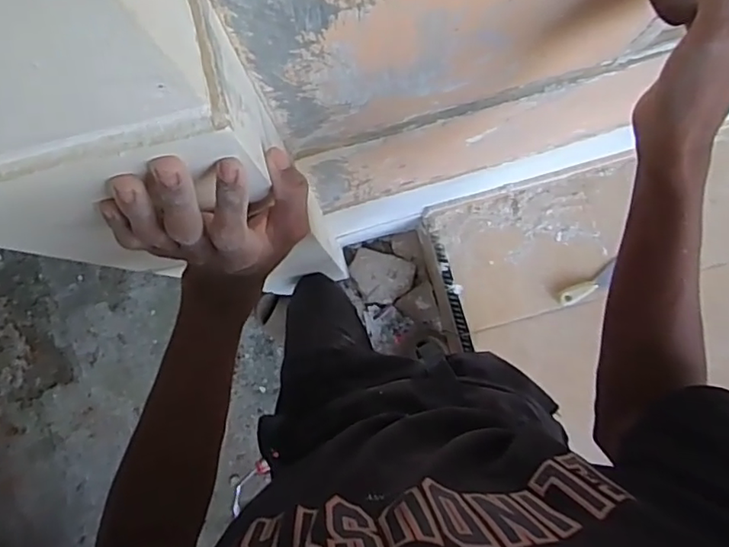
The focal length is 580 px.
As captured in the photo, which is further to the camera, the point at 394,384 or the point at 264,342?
the point at 264,342

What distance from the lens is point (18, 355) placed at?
4.958 ft

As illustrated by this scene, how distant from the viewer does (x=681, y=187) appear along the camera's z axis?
1.255 ft

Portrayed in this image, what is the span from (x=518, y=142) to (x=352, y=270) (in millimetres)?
738

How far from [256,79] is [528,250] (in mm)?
989

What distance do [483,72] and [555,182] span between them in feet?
2.783

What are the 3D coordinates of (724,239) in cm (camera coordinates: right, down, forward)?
(78.2, -7.6, 129.3)

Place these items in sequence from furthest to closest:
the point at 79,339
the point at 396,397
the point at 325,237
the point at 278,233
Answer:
1. the point at 79,339
2. the point at 325,237
3. the point at 396,397
4. the point at 278,233

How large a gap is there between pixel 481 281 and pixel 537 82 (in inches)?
28.98

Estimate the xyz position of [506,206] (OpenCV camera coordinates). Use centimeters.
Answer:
(30.5, -14.5, 126.0)

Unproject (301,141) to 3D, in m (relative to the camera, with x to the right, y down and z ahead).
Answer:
(-0.057, -0.120, 0.522)

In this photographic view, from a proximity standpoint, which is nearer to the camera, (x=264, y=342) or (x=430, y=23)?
(x=430, y=23)

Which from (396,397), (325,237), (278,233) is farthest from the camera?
(325,237)

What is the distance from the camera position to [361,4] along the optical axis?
0.312 m

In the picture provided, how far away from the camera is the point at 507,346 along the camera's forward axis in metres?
1.243

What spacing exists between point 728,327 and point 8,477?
5.931 feet

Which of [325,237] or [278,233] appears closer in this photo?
[278,233]

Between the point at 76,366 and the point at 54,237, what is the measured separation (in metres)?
1.285

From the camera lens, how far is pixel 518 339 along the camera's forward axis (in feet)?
4.090

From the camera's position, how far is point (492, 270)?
1.260m

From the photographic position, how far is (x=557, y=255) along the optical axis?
1.254 metres

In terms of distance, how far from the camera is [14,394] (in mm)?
1509

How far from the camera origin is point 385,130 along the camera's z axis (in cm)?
56.1
